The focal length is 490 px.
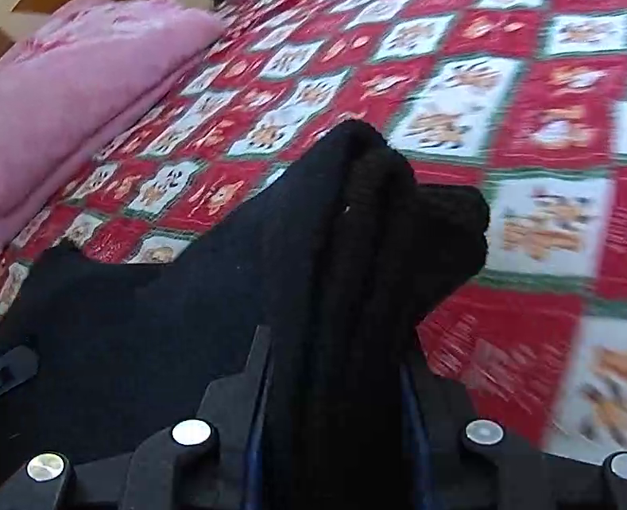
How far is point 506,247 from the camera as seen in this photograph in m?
0.252

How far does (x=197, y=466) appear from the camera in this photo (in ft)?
0.245

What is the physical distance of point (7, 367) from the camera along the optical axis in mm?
231

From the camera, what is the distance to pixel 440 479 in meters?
0.073

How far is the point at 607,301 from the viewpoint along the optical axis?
199 mm

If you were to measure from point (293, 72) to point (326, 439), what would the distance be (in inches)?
21.76

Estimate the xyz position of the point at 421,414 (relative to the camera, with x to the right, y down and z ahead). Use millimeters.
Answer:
(20, 30, 87)

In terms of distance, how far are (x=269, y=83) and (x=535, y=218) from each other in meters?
0.429

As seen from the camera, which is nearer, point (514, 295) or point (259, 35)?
point (514, 295)

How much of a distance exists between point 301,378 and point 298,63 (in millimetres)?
563

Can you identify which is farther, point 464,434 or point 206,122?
point 206,122

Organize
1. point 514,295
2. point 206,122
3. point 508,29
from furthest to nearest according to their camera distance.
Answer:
point 206,122, point 508,29, point 514,295

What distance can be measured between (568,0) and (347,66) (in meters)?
0.257

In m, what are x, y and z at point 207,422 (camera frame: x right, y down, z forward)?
(-0.019, 0.030, 0.081)

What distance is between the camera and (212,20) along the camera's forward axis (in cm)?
83.0

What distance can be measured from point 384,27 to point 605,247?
0.422m

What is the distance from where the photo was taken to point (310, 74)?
55.0 centimetres

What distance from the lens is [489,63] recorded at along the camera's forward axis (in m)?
0.391

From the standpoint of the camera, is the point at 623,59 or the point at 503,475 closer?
the point at 503,475

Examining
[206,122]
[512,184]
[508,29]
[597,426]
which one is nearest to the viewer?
[597,426]

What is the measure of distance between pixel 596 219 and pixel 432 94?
201 millimetres

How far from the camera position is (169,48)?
77.2 centimetres

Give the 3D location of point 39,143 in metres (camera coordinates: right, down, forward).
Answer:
(-0.418, -0.159, 0.644)
